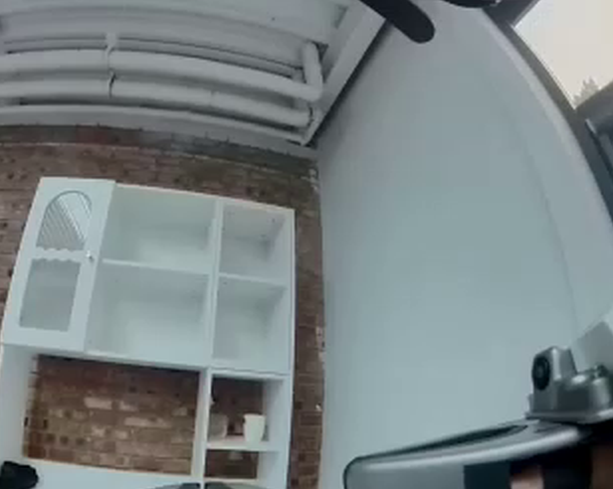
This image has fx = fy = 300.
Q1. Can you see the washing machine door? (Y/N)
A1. N

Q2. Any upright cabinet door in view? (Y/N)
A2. Y

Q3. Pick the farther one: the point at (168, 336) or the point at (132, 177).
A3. the point at (132, 177)

